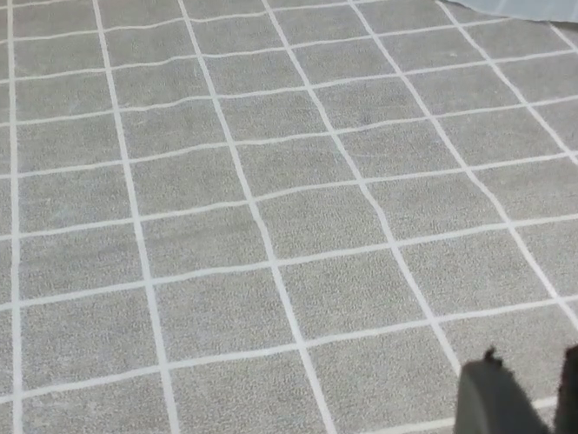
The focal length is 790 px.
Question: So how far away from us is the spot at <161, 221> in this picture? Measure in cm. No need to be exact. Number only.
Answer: 32

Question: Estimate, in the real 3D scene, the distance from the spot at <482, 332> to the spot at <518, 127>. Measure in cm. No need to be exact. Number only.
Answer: 13

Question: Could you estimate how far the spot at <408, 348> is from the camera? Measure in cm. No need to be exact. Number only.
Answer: 27

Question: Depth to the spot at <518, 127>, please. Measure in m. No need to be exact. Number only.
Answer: 0.37

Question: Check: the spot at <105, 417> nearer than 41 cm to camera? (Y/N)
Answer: Y

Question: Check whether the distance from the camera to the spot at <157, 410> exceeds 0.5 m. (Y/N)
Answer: N

